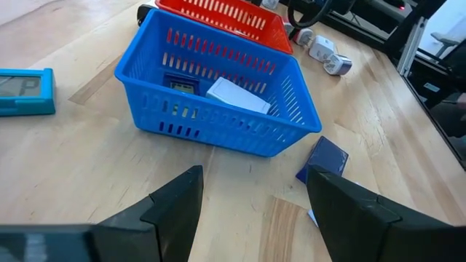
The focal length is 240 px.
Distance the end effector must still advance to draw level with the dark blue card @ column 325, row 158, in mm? 107 mm
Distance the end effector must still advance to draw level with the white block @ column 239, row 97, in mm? 138 mm
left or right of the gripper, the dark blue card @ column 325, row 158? Right
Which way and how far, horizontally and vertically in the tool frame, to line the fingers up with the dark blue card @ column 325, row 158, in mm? Right 75 mm; down 43 mm
